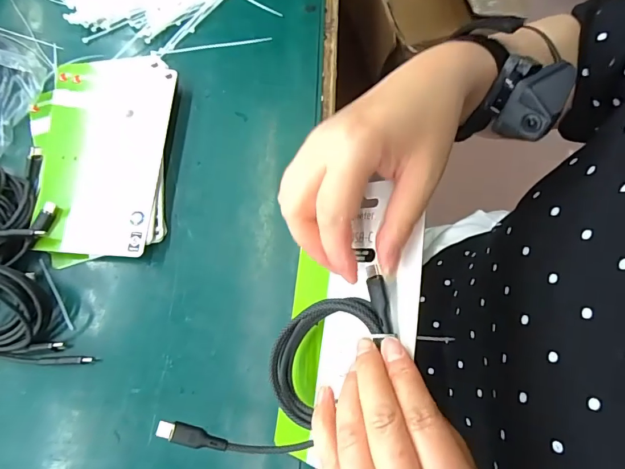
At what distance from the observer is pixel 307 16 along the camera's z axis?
1.340 feet

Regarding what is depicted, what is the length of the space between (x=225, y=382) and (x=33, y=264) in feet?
0.640

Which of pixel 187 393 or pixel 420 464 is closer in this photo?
pixel 420 464

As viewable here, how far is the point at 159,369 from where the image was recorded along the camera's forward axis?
1.067 ft

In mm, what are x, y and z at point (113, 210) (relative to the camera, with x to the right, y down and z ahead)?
(-168, -20, 347)

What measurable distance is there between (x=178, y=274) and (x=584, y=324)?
28.8 cm

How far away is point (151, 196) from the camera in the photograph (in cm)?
35.2

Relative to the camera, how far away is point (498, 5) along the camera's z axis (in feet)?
3.132

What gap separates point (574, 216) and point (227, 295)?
0.828 feet

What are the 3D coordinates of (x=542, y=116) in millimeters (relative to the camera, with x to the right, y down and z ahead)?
(128, -66, 229)

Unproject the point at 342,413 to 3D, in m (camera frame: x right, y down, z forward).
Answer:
(0.015, 0.090, 0.205)

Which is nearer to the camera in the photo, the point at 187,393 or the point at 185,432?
the point at 185,432

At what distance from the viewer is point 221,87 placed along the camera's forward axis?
1.297 feet

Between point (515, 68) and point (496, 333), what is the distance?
0.561ft

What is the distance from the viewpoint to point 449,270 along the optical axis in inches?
16.46

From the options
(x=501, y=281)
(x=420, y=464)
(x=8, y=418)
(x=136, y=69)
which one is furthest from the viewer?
(x=136, y=69)

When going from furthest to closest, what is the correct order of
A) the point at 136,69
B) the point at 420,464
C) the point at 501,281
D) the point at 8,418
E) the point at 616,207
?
the point at 136,69
the point at 8,418
the point at 501,281
the point at 616,207
the point at 420,464

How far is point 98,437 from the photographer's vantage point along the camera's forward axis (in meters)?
0.313

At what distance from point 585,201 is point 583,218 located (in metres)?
0.011

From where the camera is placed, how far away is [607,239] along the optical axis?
21.6 cm

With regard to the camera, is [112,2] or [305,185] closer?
[305,185]

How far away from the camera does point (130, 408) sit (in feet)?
1.041

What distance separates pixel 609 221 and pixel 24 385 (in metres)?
0.417
